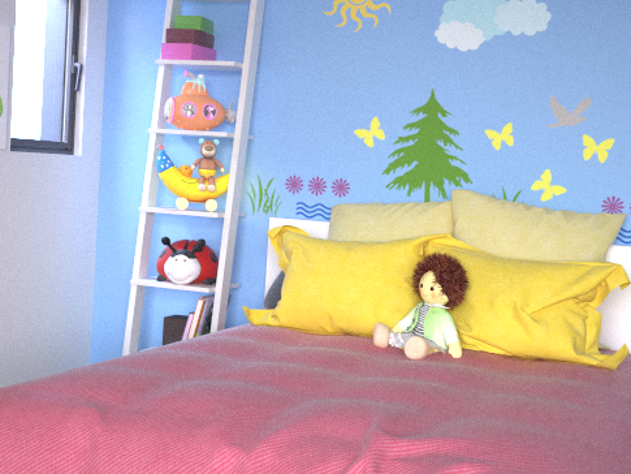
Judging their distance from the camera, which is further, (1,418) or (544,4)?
(544,4)

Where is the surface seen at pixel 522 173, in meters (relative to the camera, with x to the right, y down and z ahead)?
(0.75, -0.23, 4.25)

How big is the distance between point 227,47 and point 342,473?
8.75 feet

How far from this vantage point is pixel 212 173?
4449 millimetres

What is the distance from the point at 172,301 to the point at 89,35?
114 centimetres

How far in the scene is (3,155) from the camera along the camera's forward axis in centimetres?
421

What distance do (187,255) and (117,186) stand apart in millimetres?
669

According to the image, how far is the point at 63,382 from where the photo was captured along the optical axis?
2.77 metres

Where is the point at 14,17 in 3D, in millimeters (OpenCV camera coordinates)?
(-1103, -804, 4210)

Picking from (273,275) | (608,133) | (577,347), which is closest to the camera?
(577,347)

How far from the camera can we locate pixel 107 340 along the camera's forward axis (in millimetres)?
4873

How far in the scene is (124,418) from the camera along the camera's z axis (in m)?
2.55

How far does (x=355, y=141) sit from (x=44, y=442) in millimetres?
2244

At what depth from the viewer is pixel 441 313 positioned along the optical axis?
3527 mm

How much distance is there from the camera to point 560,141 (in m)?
4.20

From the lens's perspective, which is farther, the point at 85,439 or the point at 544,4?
the point at 544,4

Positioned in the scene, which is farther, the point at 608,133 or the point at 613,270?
the point at 608,133

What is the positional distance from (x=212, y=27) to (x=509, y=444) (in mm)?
2683

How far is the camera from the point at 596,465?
7.94 feet

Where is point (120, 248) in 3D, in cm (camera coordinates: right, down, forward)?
(-82, 5, 484)

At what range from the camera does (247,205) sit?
463cm

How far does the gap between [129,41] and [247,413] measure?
2.59m

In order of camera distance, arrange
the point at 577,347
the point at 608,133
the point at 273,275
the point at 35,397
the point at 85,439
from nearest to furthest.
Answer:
the point at 85,439, the point at 35,397, the point at 577,347, the point at 608,133, the point at 273,275
